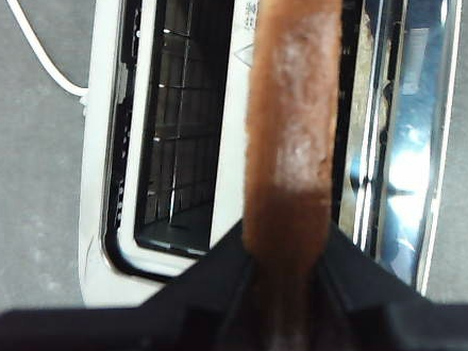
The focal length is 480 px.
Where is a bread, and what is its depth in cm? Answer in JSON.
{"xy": [293, 115], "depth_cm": 8.8}
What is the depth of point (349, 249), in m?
0.097
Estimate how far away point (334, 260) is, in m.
0.094
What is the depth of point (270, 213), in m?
0.091
